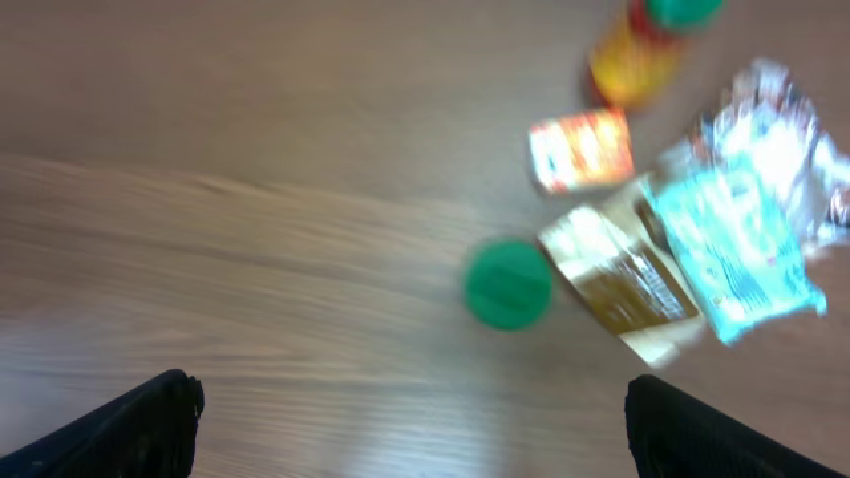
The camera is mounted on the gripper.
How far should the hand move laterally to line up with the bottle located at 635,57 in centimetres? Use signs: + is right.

+15.0

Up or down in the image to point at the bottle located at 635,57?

up

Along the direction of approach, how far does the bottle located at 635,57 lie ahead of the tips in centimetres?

25.7

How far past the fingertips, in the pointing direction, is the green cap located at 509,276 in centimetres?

20.6

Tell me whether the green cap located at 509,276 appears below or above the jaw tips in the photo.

above

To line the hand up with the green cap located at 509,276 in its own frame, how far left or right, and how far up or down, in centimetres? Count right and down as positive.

+6.4, +8.7

